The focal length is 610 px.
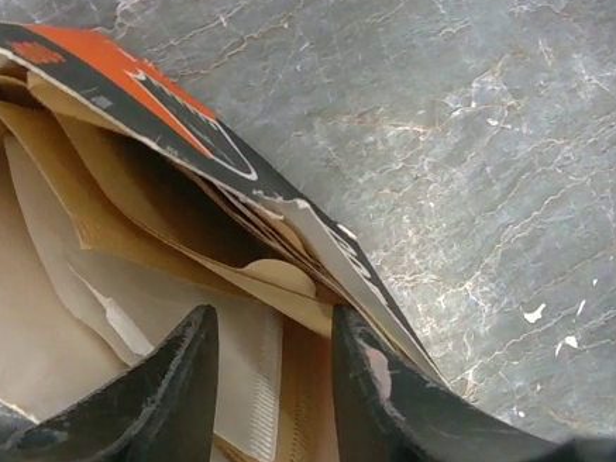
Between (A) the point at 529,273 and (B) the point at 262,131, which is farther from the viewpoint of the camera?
(A) the point at 529,273

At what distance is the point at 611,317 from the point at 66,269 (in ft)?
0.826

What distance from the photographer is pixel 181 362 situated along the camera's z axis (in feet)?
0.333

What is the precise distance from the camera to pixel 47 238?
5.35 inches

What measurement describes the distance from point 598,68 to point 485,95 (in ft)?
0.160

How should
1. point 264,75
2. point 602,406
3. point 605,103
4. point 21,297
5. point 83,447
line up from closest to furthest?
point 83,447, point 21,297, point 264,75, point 605,103, point 602,406

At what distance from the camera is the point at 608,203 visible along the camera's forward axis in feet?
0.897

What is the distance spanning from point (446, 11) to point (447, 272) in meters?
0.108

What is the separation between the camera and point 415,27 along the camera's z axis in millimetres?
239

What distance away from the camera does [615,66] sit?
0.842 feet

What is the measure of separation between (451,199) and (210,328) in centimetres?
16.1

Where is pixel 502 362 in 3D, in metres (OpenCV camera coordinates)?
(0.090, 0.062, 0.287)

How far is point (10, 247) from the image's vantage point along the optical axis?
0.432 ft

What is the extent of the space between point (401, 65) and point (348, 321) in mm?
146

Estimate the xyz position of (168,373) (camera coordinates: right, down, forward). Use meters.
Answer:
(-0.022, 0.023, 0.097)

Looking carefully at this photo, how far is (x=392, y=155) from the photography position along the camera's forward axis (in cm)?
25.2

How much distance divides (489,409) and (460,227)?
9.4cm

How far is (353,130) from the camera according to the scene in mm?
246

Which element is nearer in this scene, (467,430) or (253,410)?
(467,430)

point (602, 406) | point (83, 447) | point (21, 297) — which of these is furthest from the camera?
point (602, 406)

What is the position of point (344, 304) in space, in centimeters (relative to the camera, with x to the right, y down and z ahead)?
(0.8, 1.7, 13.7)

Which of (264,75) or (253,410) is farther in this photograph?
(264,75)

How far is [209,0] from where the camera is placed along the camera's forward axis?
22.4 centimetres
